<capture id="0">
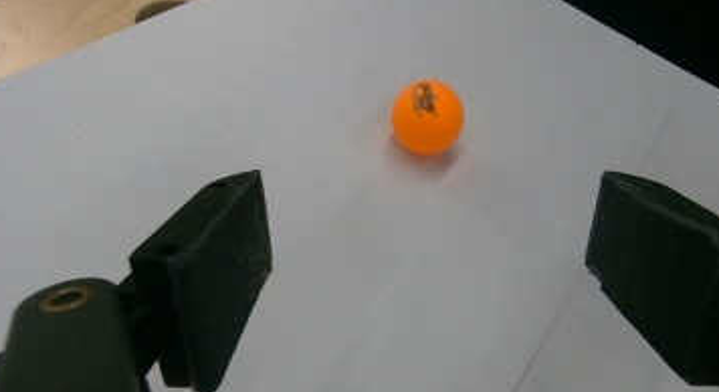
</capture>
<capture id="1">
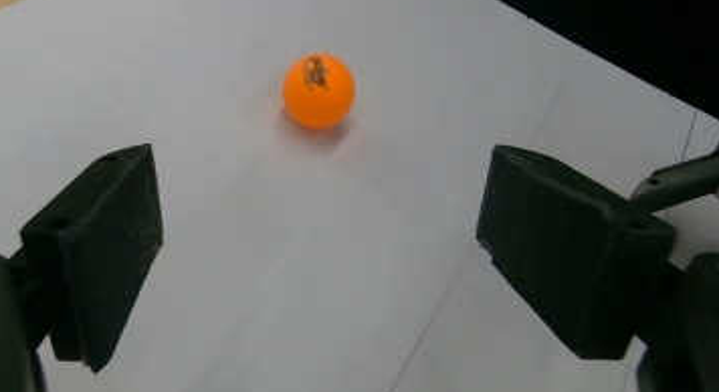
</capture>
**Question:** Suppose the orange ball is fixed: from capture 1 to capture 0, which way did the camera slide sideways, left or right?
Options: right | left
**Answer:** left

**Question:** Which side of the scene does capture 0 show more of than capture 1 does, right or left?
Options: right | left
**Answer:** left

